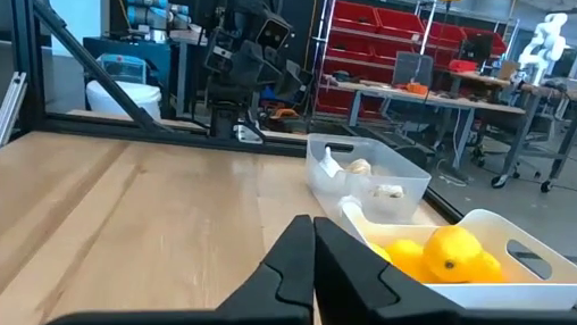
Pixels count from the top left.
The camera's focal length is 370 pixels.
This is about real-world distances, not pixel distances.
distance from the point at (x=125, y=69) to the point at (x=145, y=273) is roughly 7.9 feet
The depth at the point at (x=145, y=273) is 1.2 feet.
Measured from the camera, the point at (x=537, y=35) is 10.7 feet away.
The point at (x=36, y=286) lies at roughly 1.0 feet from the camera.
